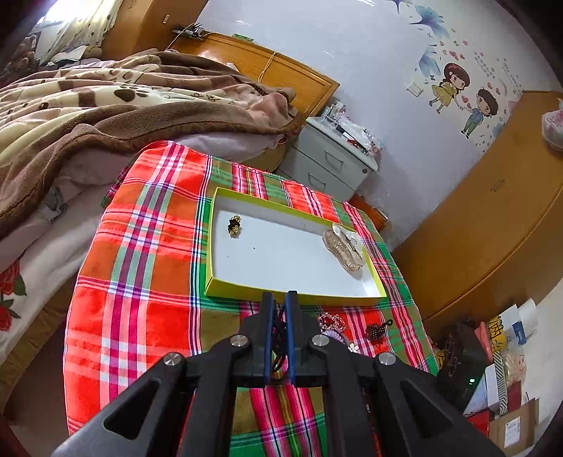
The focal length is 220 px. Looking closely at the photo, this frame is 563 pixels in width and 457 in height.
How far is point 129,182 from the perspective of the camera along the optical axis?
24.4 cm

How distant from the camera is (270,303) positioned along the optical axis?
0.104 m

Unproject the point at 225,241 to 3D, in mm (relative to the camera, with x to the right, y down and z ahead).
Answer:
(-67, 0, 268)

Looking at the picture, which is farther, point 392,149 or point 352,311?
point 392,149

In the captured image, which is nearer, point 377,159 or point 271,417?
point 271,417

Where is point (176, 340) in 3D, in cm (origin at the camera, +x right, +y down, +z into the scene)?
(-9.0, 8.8, 16.2)

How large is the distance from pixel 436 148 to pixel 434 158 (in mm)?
75

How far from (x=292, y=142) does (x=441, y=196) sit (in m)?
1.127

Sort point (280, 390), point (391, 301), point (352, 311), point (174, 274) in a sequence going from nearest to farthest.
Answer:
point (280, 390), point (174, 274), point (352, 311), point (391, 301)

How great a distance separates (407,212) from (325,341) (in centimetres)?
156.7

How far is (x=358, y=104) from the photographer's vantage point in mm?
1108

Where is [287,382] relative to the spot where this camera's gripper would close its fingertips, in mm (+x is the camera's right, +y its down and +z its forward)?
(10, 109, 57)

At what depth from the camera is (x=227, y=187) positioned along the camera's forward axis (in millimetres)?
346

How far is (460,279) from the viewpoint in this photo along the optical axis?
0.720 metres

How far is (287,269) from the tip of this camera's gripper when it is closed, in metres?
0.160

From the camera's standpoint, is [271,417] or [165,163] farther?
[165,163]

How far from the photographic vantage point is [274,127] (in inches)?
29.43

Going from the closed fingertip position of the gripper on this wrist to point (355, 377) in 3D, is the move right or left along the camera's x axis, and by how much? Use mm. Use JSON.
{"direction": "right", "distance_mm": 25}

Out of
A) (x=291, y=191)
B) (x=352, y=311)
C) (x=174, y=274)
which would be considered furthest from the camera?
(x=291, y=191)

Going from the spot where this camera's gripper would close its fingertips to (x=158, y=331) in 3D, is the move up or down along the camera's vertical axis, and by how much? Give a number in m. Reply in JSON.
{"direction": "down", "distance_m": 0.044}

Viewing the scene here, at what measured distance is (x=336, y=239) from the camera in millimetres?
357

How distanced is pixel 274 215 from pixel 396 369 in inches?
11.70

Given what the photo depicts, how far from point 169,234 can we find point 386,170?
4.630 feet

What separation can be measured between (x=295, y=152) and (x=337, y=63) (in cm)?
78.1

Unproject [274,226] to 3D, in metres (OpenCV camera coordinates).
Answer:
(-0.005, -0.023, 0.338)

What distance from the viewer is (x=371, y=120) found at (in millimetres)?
1134

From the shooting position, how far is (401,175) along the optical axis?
4.049 ft
